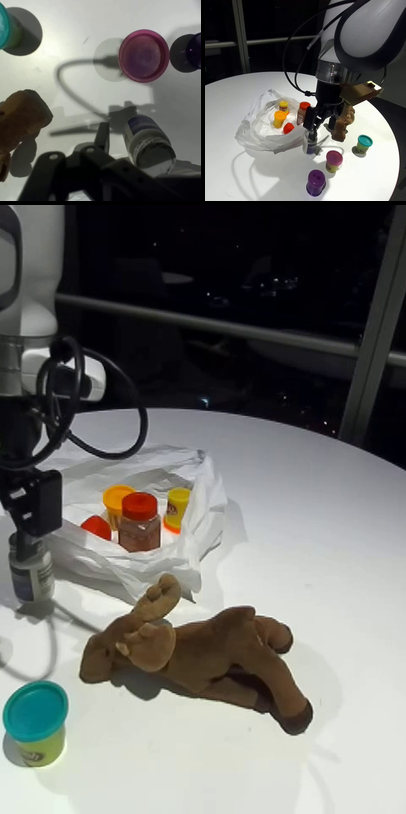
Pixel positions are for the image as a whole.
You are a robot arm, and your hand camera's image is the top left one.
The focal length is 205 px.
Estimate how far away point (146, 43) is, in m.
0.201
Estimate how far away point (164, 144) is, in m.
0.193
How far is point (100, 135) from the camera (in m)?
0.134
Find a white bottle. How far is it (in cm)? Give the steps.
Location: (146, 142)
Edges: (128, 155), (167, 136)
Size in pixels = sqrt((167 - 128)^2 + (155 - 136)^2) = 43 px
Actual size: about 4.4 cm
Depth = focal length * actual size / size in pixels = 205 * 4.4 / 43 = 21.0 cm
